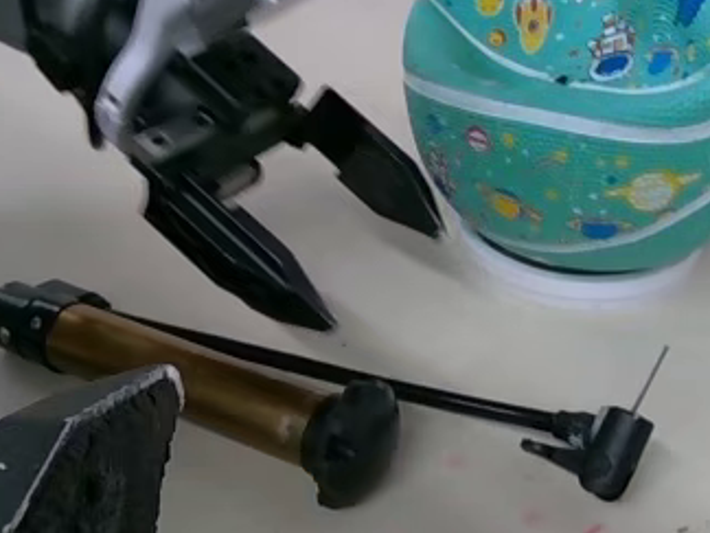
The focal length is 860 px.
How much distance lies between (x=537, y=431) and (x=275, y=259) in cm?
11.6

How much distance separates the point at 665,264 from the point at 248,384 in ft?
0.590

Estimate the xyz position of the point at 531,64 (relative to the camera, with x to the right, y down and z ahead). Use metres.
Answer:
(0.077, -0.088, 0.379)

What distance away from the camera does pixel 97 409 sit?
82mm

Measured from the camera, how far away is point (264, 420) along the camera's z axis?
0.965 ft

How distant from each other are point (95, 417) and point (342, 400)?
0.211m

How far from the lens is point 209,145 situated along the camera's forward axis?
0.300 m

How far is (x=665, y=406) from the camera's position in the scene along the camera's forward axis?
1.052 feet

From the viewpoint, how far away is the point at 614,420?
0.929 feet

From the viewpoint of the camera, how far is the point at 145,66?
0.294m

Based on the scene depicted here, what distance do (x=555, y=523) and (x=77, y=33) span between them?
0.236m

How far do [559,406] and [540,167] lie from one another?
0.091 meters

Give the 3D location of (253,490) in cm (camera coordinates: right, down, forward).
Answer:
(-3.6, 8.0, 30.2)

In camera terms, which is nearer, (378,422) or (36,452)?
(36,452)

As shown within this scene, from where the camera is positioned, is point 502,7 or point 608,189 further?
point 502,7

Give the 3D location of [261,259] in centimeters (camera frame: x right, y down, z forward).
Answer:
(-3.1, -0.2, 29.1)

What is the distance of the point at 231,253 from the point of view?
292 millimetres

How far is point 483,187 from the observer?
34.2 cm

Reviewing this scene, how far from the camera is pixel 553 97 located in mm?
316

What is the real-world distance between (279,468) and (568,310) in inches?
5.84

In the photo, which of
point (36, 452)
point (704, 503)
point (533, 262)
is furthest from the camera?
point (533, 262)

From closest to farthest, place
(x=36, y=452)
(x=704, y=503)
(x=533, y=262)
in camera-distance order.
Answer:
(x=36, y=452), (x=704, y=503), (x=533, y=262)

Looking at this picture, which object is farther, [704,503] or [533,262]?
[533,262]
